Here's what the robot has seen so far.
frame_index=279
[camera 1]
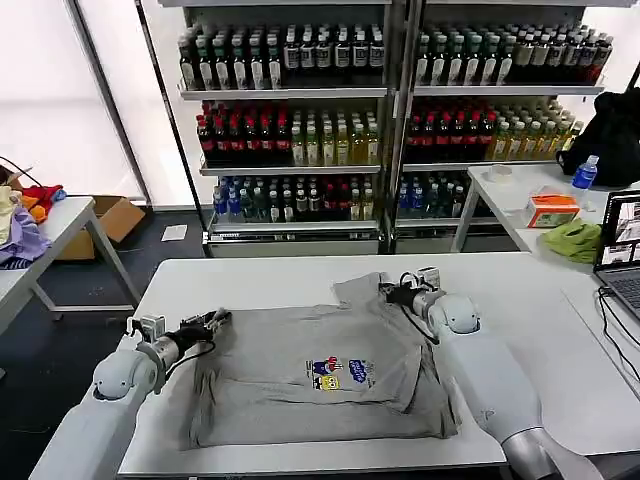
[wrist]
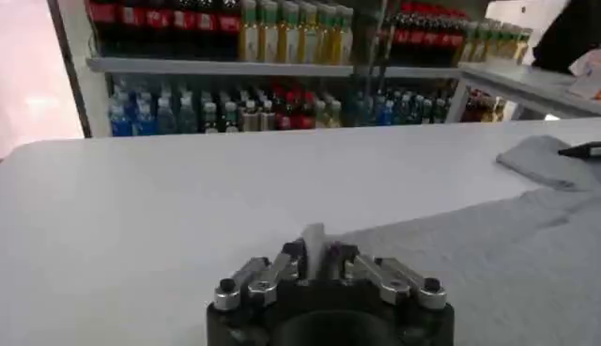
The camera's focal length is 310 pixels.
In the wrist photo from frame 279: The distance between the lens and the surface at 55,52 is 4.5ft.
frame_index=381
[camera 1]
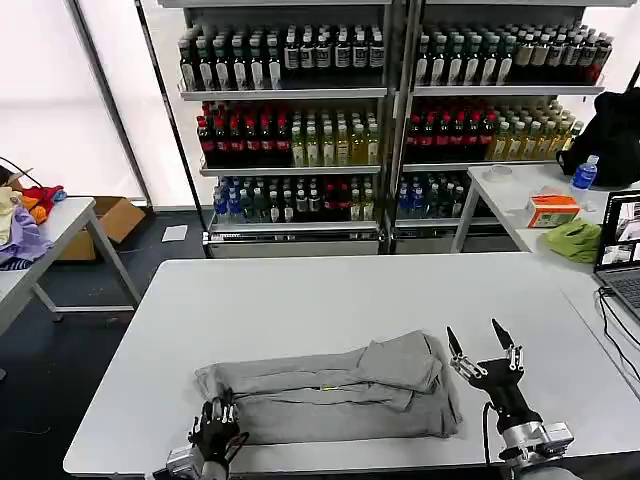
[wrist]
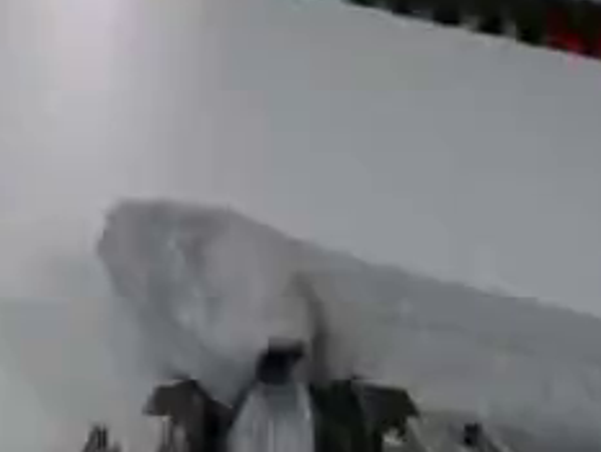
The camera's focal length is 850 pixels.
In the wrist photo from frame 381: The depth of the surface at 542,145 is 1.3ft.
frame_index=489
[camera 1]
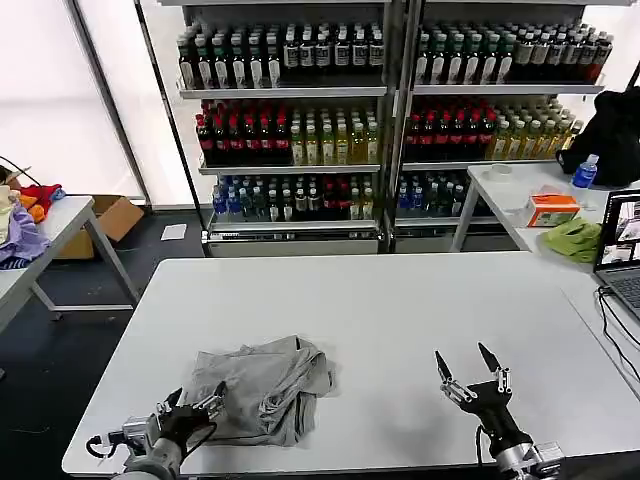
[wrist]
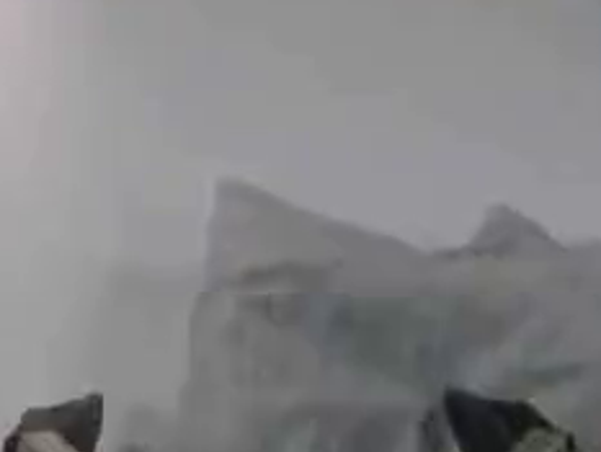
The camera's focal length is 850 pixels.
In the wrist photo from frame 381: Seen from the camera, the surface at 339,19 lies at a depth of 1.6ft.
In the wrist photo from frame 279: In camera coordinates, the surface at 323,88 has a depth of 4.1ft.
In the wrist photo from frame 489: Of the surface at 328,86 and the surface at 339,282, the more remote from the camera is the surface at 328,86.
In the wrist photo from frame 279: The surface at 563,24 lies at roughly 4.0ft from the camera.
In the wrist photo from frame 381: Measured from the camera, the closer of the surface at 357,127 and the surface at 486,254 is the surface at 486,254.
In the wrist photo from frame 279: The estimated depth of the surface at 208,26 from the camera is 3.2ft.
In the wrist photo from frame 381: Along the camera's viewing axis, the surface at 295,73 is 1.3ft out.
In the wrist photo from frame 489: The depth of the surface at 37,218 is 1.0ft.
